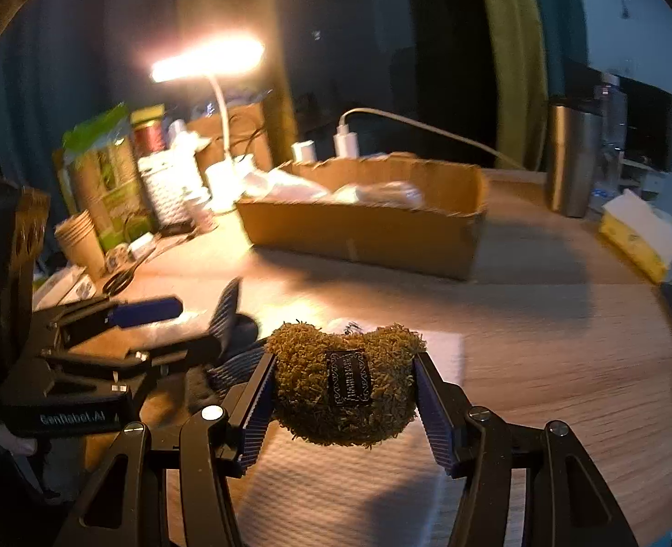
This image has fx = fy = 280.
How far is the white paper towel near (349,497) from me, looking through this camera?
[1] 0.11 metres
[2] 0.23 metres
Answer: 1
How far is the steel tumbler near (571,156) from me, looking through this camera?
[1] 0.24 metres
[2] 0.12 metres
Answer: 1
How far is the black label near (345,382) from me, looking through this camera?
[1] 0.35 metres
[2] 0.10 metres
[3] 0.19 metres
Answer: 2
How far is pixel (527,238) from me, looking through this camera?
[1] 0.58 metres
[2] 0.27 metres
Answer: 2
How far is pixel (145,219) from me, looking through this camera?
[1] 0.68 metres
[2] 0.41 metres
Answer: 2
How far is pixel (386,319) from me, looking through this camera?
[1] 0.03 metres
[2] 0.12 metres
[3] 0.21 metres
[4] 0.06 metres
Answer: 3
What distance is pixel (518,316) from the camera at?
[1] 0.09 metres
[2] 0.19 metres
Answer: 2
